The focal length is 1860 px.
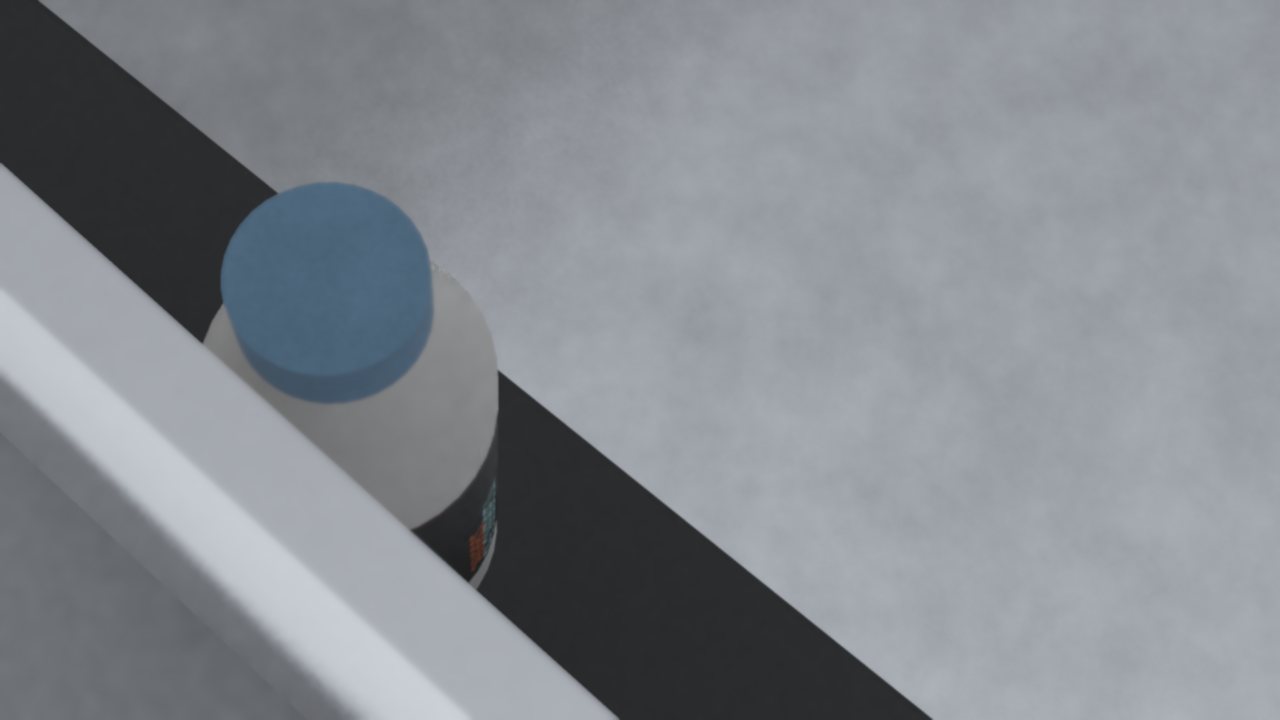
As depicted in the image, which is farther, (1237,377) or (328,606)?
(1237,377)

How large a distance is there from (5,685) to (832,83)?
98.2 cm

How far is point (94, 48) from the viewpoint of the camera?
1.436 feet

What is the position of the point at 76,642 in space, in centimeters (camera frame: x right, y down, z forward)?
(-11.7, 5.9, 38.7)

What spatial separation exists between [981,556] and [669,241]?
0.290 meters

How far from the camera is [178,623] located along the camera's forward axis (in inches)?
15.35

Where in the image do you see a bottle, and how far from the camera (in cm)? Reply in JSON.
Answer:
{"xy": [369, 359], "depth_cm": 26.4}

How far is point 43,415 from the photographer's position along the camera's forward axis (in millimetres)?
272

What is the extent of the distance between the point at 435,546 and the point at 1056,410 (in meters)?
0.941

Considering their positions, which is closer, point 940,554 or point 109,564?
point 109,564

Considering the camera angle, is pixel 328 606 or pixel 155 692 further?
pixel 155 692

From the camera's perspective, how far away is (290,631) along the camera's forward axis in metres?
0.246

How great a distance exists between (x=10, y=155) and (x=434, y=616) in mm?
288

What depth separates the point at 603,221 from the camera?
1245 millimetres

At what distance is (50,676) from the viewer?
384mm

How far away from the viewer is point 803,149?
127.4 centimetres

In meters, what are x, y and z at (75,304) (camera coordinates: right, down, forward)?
(-0.056, -0.005, 0.184)

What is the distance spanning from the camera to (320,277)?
268 mm
